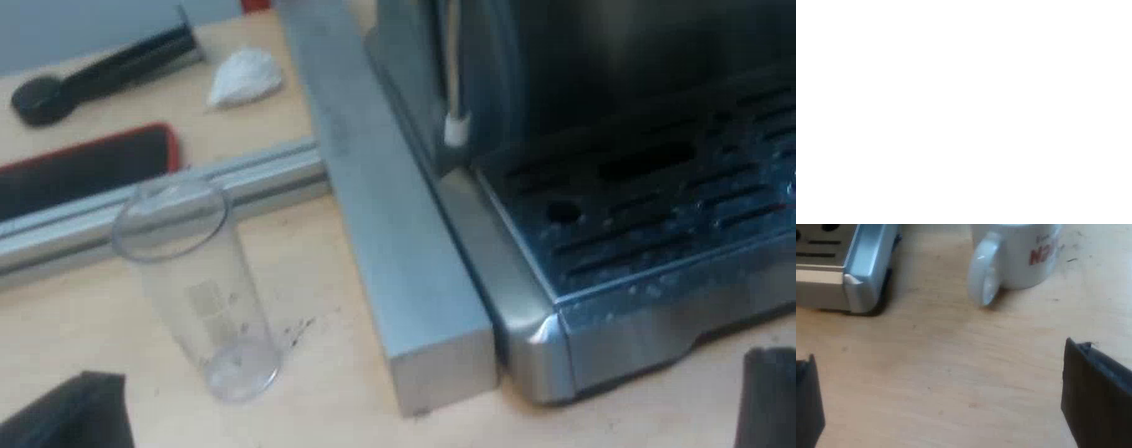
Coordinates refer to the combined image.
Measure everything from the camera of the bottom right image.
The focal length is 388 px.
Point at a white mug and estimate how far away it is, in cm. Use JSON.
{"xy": [1017, 224], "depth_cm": 30.8}
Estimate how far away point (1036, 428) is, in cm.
31.7
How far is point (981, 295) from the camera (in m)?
0.339
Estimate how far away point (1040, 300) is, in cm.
37.8
